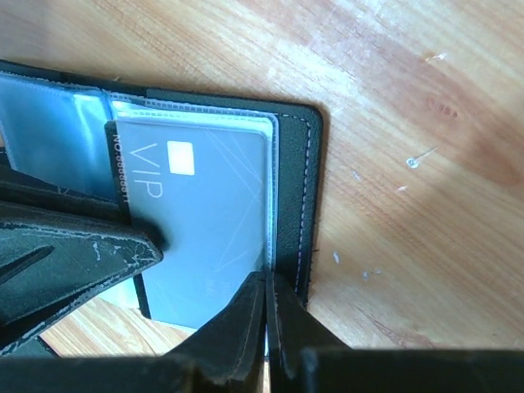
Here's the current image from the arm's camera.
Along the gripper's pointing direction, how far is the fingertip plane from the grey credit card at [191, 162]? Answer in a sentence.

Only counting the approach direction, the grey credit card at [191, 162] is forward of the fingertip plane by 2.2 cm.

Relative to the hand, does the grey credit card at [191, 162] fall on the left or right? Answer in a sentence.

With the gripper as reference, the grey credit card at [191, 162] sits to the left.

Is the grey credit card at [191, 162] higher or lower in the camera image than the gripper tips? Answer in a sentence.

The grey credit card at [191, 162] is higher in the camera image.

